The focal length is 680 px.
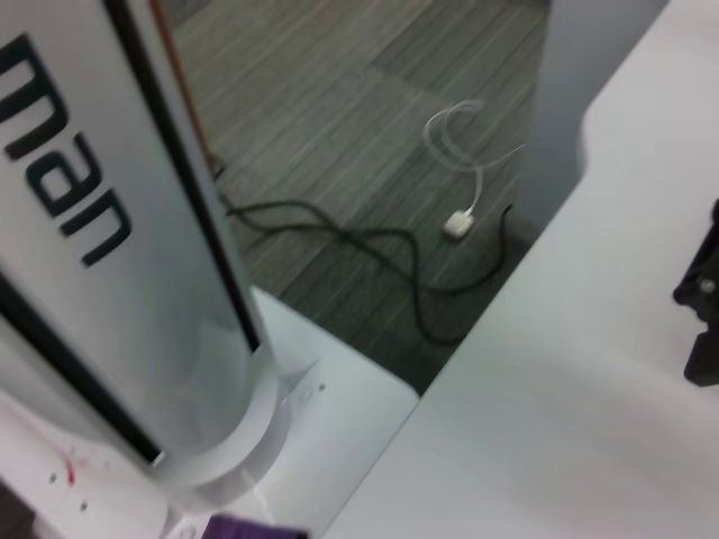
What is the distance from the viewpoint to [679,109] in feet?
1.478

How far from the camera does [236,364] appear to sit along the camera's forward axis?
0.714 metres

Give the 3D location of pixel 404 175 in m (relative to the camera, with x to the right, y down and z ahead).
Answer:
(0.081, -0.205, 1.454)

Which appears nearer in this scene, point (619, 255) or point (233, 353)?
point (619, 255)

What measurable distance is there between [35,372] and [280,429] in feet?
1.226

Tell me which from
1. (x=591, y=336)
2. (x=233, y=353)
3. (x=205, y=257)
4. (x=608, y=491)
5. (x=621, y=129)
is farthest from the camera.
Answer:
(x=233, y=353)

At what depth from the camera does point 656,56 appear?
482 millimetres

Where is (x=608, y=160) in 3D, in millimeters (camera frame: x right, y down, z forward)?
(151, -70, 428)

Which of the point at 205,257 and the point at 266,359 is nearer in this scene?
the point at 205,257

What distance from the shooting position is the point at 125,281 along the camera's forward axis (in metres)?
0.506

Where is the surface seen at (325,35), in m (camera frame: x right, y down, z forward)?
(-0.106, -0.600, 1.736)

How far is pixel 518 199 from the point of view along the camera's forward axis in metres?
1.285

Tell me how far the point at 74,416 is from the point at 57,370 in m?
0.068

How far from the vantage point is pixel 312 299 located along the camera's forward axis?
1283 mm

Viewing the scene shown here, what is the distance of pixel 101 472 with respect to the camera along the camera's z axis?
2.690 ft

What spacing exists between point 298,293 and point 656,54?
0.897 metres

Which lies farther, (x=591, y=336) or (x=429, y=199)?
(x=429, y=199)

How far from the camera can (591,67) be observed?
0.945 meters

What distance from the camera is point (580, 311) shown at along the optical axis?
368 mm

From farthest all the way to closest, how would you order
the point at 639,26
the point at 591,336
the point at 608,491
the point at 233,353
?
1. the point at 639,26
2. the point at 233,353
3. the point at 591,336
4. the point at 608,491

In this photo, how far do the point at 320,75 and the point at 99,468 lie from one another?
1.111m

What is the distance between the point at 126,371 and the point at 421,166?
39.37 inches

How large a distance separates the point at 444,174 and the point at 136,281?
1.017 metres
